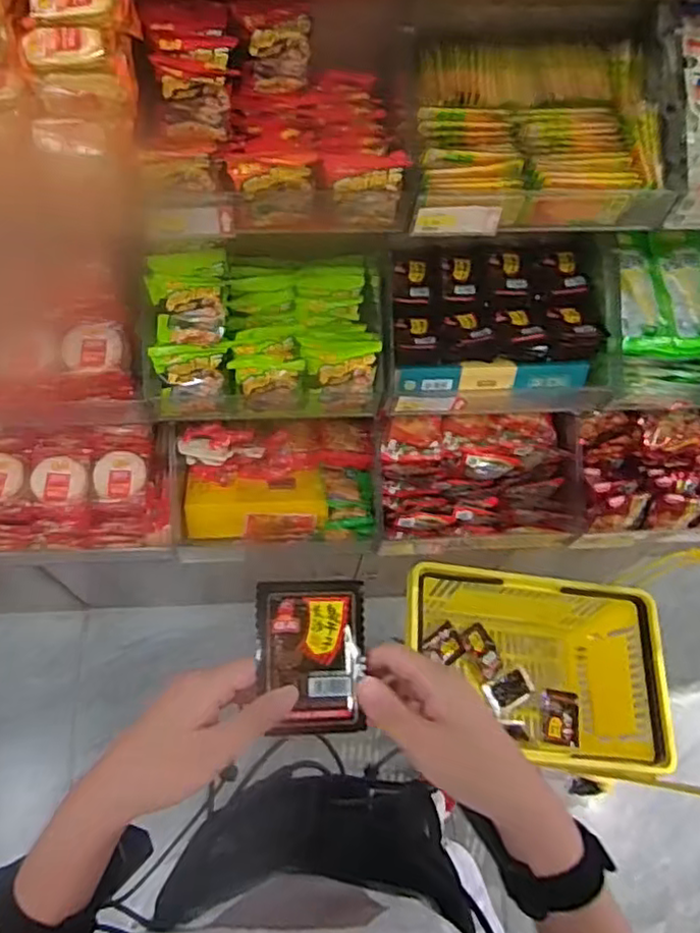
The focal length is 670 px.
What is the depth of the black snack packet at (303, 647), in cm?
42.0
